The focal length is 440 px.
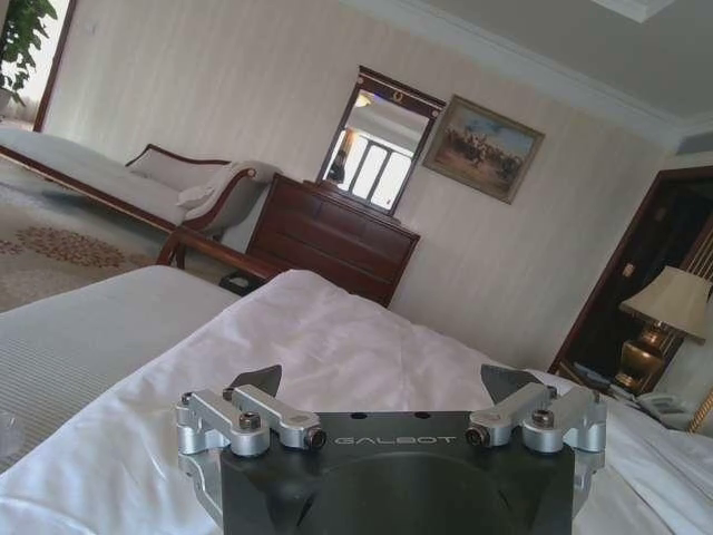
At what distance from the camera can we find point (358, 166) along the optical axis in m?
3.617

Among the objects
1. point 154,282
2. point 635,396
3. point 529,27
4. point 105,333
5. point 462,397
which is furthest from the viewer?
point 529,27

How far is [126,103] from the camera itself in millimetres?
3655

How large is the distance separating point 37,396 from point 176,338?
16.76 inches

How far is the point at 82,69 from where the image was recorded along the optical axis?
3628mm

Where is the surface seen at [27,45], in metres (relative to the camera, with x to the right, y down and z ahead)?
(-3.052, -2.105, 4.011)

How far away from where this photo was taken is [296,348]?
1063 millimetres

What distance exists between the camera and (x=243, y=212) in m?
3.405

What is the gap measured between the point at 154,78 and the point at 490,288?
332.3cm

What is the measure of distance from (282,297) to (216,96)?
9.469 feet

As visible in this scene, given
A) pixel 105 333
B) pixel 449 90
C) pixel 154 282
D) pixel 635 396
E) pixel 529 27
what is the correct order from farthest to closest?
pixel 449 90, pixel 529 27, pixel 635 396, pixel 154 282, pixel 105 333

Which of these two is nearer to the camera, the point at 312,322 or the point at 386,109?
the point at 312,322

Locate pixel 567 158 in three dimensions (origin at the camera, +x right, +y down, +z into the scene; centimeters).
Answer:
(170.0, -93.2, 354.3)

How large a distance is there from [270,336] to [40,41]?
454.1cm

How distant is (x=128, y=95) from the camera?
364.3cm

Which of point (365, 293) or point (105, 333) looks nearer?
point (105, 333)

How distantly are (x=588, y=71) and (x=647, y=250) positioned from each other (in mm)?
1462

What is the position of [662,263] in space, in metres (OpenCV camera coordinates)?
(2.363, -0.077, 3.380)

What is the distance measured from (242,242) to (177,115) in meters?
1.195

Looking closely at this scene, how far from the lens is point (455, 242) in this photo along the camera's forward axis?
370.3 cm

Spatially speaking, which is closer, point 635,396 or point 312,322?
point 312,322

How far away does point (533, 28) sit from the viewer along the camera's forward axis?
303.0 cm

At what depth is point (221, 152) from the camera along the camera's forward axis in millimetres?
3681
